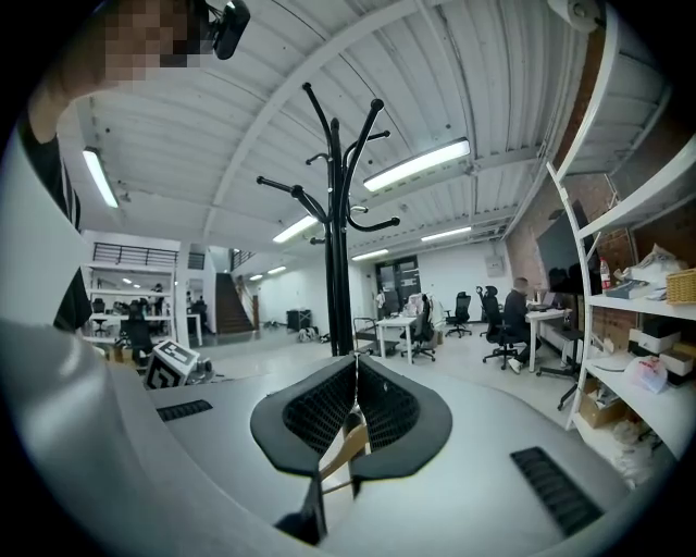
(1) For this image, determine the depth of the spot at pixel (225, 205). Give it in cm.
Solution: 221.5 cm
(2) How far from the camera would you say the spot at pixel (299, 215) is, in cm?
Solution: 299.1 cm
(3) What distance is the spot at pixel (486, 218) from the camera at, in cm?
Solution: 303.1 cm
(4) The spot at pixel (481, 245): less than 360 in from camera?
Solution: Yes
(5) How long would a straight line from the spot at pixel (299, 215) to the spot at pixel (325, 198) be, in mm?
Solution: 738 mm
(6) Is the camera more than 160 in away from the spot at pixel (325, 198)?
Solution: No
